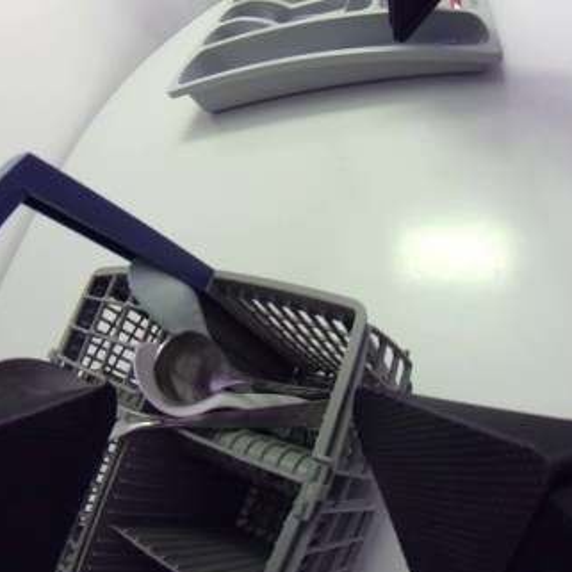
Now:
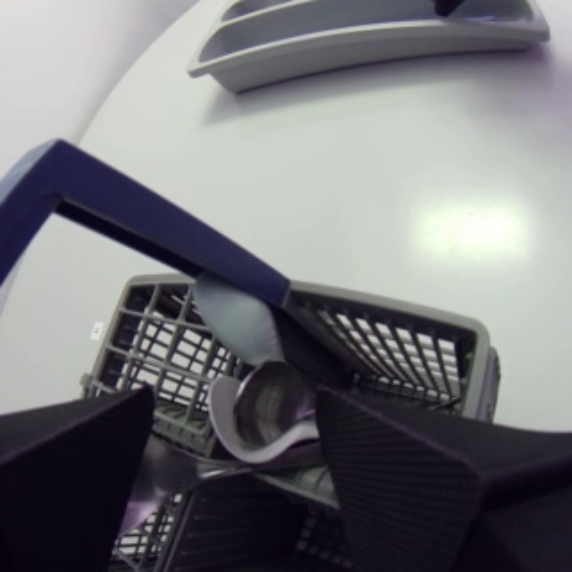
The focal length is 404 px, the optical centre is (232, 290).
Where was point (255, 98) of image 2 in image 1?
[230, 118]
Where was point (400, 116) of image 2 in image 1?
[358, 136]
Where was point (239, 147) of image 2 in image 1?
[212, 163]
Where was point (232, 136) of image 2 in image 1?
[206, 153]
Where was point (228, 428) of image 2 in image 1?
[150, 383]
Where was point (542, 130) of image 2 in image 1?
[492, 147]
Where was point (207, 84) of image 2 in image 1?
[187, 104]
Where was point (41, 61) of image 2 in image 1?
[36, 75]
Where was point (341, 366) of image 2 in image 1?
[279, 356]
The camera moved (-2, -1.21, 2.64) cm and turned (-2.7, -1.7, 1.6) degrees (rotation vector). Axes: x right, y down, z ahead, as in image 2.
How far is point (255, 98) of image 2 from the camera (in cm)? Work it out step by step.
Match in image 1: (230, 118)
Lens distortion: too large to triangulate
Depth by eye ≈ 39.3 cm
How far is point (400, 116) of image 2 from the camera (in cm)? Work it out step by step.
Match in image 1: (358, 136)
Lens distortion: too large to triangulate
Depth by eye ≈ 28.1 cm
